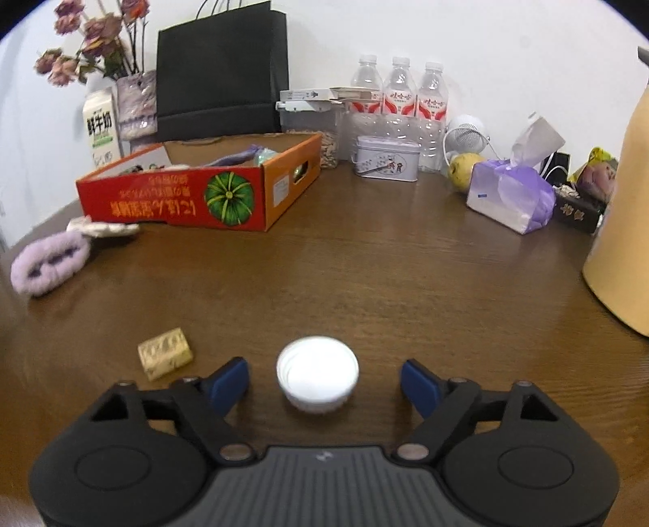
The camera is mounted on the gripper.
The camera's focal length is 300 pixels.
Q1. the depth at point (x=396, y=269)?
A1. 25 cm

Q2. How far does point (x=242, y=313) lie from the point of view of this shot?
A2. 20 cm

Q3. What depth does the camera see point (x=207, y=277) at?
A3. 24 cm

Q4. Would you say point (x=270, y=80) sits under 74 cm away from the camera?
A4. yes

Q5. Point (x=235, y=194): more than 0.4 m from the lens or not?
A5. no

